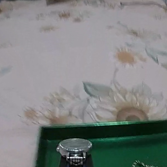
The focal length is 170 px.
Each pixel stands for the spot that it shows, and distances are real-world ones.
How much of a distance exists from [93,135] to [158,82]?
0.622 ft

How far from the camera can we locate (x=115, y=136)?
22.7 cm

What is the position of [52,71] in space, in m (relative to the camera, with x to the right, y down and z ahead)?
(-0.066, -0.026, 0.362)

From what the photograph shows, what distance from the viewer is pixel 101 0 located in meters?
0.881

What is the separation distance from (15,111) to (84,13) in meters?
0.583

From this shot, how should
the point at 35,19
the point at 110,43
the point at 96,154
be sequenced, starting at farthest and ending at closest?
1. the point at 35,19
2. the point at 110,43
3. the point at 96,154

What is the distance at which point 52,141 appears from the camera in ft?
0.740

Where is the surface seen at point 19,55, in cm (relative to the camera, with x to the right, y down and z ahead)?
(-17.2, -8.2, 44.0)

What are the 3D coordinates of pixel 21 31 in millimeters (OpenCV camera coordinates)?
(-227, -204, 596)

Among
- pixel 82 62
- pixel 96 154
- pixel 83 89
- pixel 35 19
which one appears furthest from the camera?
pixel 35 19

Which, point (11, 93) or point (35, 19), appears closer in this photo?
point (11, 93)

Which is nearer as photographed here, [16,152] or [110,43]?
[16,152]

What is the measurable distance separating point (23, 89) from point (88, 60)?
0.524 ft

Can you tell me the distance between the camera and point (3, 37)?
1.875 feet

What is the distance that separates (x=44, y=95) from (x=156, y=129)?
19.9 centimetres

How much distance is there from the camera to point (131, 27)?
22.83 inches

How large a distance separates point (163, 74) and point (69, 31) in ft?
1.105

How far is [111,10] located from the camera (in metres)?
0.769

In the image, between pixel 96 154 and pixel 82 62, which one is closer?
pixel 96 154

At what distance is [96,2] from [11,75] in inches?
27.30

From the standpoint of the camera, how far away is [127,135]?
0.226 m

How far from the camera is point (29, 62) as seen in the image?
0.405 meters

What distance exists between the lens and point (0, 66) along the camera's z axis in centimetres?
40.3
